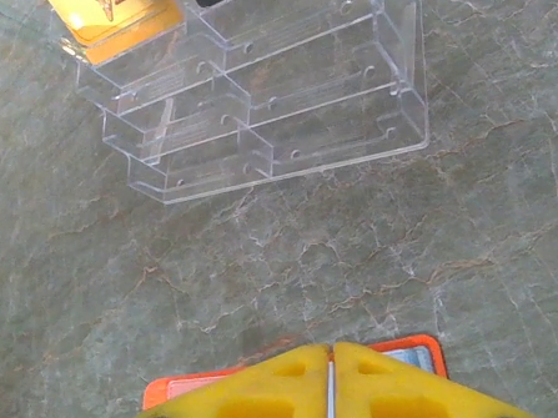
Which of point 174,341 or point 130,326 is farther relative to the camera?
point 130,326

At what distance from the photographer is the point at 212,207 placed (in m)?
0.321

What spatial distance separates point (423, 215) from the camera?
0.744ft

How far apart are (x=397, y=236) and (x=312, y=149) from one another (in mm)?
75

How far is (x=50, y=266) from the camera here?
43.2 cm

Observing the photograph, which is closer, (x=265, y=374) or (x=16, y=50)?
(x=265, y=374)

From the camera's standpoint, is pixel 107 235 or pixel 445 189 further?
pixel 107 235

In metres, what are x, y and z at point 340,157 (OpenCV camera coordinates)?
(0.034, -0.028, 0.264)

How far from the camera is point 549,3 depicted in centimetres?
20.8

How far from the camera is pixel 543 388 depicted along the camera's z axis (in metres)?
0.180

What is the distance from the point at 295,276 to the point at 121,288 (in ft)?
0.507

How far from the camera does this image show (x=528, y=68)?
0.684 ft

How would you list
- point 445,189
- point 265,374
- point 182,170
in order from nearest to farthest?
point 265,374 < point 445,189 < point 182,170

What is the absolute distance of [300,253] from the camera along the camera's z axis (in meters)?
0.268

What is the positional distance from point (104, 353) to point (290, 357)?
1.010 ft

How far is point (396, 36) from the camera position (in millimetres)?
258

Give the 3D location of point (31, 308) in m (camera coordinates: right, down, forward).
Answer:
(-0.205, 0.083, 0.435)

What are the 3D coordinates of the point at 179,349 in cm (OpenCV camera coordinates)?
(-6.0, 8.6, 31.1)

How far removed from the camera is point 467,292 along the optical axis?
0.206 meters

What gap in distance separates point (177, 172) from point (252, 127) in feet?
0.235

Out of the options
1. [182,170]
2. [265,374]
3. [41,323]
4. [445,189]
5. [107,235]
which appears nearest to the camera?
[265,374]

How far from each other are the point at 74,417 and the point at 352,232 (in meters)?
0.250

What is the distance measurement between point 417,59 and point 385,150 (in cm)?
5.2
